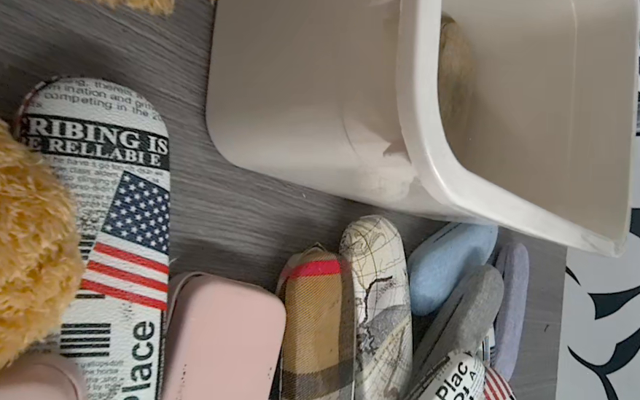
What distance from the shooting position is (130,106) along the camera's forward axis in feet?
0.797

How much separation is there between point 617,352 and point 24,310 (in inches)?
33.42

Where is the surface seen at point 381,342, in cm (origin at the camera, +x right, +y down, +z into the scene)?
(4.9, 10.2, 36.2)

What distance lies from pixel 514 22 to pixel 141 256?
14.28 inches

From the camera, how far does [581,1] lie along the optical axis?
390 mm

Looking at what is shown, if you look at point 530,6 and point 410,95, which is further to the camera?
point 530,6

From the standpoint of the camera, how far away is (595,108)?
0.392 m

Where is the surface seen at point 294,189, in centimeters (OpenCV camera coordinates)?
(-1.5, -0.7, 35.1)

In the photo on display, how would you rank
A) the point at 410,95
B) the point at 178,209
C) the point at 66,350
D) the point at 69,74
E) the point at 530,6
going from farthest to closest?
the point at 530,6 > the point at 178,209 > the point at 69,74 > the point at 66,350 > the point at 410,95

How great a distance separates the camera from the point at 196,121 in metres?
0.303

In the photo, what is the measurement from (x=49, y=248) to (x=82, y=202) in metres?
0.041

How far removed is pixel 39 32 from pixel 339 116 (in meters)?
0.146

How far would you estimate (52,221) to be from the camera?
19.2cm

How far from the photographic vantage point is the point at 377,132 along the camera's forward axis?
0.194 m

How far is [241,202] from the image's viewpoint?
32.3 cm

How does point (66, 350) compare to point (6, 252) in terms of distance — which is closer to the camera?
point (6, 252)

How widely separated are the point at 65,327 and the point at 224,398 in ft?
0.292

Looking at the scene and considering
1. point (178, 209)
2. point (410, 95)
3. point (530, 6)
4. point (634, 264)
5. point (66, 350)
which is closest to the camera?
point (410, 95)

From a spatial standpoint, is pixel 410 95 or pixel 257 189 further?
pixel 257 189

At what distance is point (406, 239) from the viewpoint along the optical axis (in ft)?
1.460

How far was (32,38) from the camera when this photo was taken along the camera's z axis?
0.817 ft

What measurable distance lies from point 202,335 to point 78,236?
0.081 m

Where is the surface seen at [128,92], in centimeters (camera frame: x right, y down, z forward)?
(-8.5, -4.6, 24.5)
